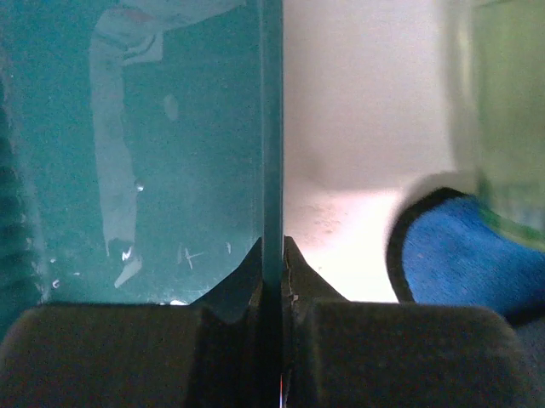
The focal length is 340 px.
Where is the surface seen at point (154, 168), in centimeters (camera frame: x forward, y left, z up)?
(17.8, 6.4, 2.0)

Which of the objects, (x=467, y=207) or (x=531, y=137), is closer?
(x=531, y=137)

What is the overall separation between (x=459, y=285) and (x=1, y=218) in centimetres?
26.3

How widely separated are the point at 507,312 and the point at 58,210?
0.860ft

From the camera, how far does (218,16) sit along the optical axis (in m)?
0.15

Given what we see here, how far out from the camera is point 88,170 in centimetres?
18.4

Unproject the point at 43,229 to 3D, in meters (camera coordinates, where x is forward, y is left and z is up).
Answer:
(0.200, 0.140, -0.014)

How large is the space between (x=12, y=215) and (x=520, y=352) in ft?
0.80

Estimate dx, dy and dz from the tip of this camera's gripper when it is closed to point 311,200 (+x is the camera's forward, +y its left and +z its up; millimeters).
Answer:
(30, -25, 21)

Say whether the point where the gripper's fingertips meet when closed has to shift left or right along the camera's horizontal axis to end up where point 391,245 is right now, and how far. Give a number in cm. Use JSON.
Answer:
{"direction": "right", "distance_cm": 6.8}

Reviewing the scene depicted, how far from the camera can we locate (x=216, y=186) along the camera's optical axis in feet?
0.57

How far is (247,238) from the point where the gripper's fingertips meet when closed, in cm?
3.0

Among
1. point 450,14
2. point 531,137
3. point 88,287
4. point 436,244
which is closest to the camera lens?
point 531,137

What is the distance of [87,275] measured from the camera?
20.3 cm

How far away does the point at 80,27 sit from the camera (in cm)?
16.3

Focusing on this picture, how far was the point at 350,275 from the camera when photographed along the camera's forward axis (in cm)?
18.9

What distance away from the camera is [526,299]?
0.18m

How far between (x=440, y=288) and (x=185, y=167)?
0.506 feet

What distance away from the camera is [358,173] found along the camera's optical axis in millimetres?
173

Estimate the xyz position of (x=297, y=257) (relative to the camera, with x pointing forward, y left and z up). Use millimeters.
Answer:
(115, -8, -18)

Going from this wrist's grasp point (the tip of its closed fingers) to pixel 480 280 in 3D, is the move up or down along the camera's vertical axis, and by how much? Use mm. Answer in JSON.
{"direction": "down", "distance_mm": 23}

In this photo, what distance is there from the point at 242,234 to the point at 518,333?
0.16m

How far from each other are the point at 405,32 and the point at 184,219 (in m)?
0.14

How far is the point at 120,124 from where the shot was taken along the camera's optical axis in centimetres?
17.4

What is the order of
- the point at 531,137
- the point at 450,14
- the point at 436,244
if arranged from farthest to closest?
the point at 436,244 → the point at 450,14 → the point at 531,137

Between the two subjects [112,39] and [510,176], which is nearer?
[510,176]
